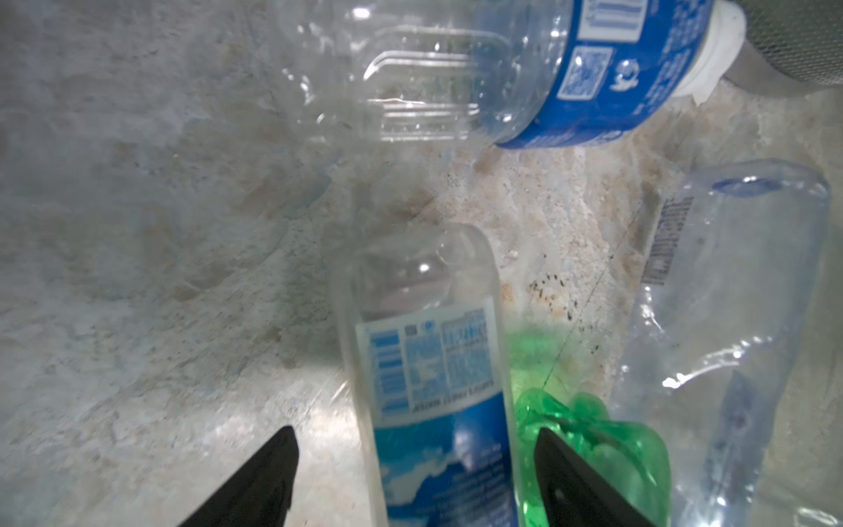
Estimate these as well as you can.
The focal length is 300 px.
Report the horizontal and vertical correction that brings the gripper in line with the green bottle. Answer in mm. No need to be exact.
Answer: Before approaching the green bottle, the arm must first move 78 mm to the right and 17 mm down.
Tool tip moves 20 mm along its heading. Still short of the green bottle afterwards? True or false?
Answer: false
